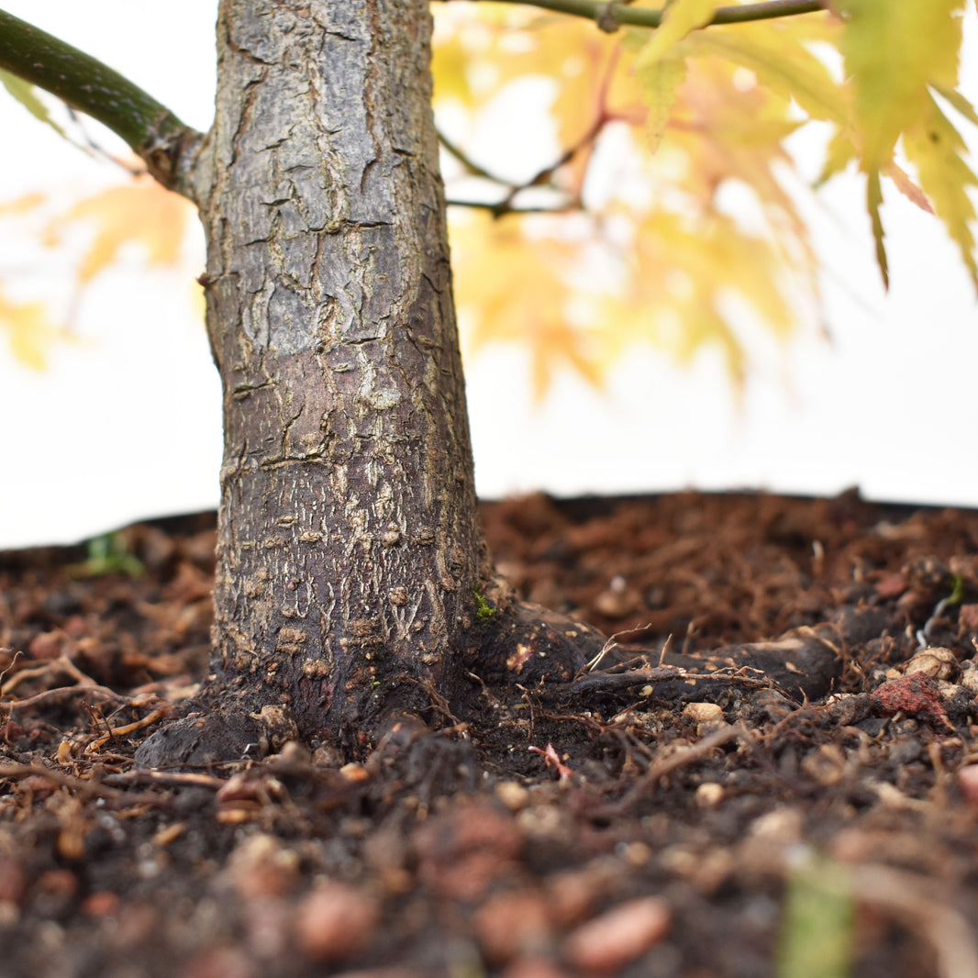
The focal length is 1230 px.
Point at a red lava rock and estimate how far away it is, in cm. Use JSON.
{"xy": [467, 850], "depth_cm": 15.7}
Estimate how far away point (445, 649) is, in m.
0.220
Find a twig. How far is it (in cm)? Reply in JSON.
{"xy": [21, 774], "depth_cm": 19.1}
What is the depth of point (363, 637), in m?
0.217
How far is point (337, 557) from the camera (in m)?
0.218
